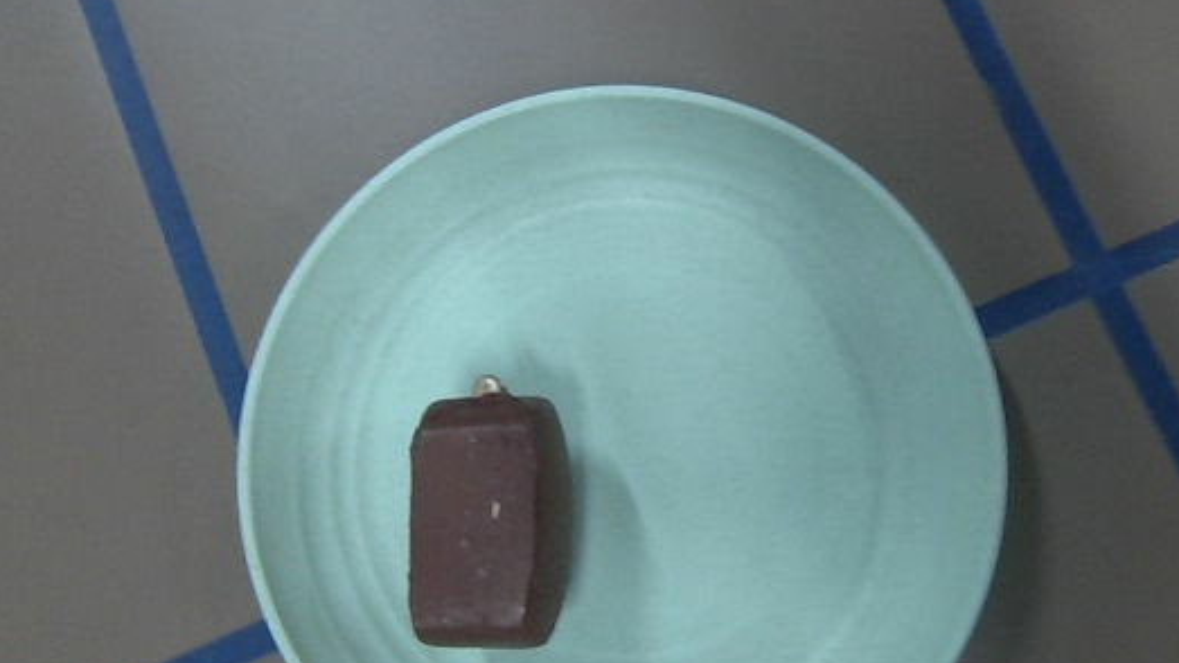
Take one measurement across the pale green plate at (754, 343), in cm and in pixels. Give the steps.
Actual size ≈ 19.7 cm
Edge pixels: (240, 472), (1004, 472)
Size in pixels = 1004 - 240 = 764 px
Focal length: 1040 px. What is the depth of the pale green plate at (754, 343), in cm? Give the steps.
Distance from the camera = focal length * actual size / size in pixels = 1040 * 19.7 / 764 = 26.8 cm
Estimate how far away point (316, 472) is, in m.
0.29
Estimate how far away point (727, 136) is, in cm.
28.3
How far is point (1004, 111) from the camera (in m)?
0.30
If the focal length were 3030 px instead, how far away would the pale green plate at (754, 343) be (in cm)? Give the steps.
Distance from the camera = focal length * actual size / size in pixels = 3030 * 19.7 / 764 = 78.1 cm
